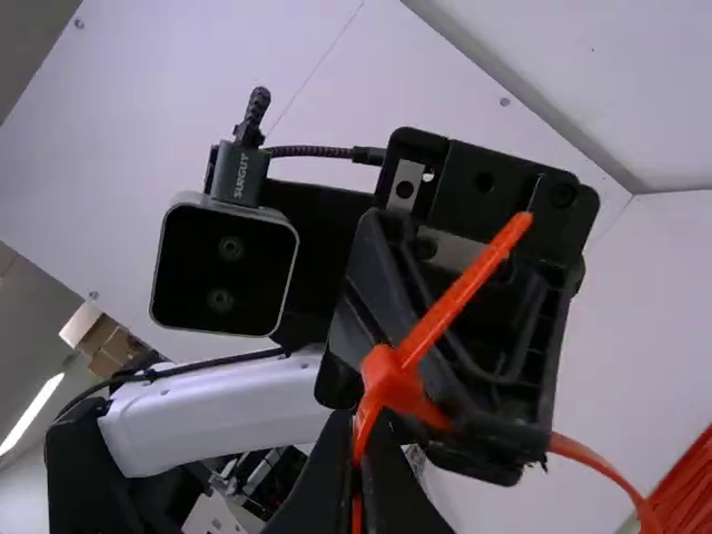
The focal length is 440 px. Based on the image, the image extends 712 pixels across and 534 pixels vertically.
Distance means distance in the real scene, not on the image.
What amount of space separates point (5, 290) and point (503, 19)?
10.598ft

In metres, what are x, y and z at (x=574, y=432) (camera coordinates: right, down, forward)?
(0.284, 0.209, 0.566)

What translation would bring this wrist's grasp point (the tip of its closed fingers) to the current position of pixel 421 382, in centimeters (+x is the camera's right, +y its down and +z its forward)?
(1.1, -1.4, -1.2)

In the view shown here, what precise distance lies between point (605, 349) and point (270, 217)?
2.041 feet

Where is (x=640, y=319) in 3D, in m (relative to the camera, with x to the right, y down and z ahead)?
(0.389, 0.066, 0.595)

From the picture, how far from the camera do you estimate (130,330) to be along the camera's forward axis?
806 mm

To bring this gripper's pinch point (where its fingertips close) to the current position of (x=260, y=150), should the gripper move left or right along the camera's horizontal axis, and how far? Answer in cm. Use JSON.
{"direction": "left", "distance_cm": 3.2}

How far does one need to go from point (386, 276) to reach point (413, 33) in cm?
78.2

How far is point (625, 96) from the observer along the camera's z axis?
0.637 meters

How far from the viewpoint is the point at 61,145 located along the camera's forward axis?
0.765 metres

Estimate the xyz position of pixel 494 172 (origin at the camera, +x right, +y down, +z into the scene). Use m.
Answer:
(0.043, -0.031, 0.136)

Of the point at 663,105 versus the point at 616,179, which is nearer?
the point at 663,105

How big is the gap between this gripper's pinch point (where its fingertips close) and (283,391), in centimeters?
17.2

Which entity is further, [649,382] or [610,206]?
[610,206]

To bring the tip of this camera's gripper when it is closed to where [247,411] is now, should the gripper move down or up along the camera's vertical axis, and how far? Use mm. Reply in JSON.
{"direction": "down", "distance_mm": 49}

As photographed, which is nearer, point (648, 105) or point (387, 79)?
point (648, 105)

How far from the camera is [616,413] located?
527mm

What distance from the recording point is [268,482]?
5.879ft

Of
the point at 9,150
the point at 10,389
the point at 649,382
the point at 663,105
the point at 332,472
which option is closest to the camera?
the point at 332,472

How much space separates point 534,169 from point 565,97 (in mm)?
734

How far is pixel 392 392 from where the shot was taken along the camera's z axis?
0.076 metres

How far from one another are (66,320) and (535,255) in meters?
4.102

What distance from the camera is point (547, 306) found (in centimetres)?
11.5

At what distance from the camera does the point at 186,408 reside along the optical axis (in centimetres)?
26.6

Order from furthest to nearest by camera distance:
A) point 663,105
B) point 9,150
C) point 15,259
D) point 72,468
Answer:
1. point 15,259
2. point 9,150
3. point 663,105
4. point 72,468

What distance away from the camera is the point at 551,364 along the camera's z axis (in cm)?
9.3

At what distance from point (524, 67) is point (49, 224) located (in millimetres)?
889
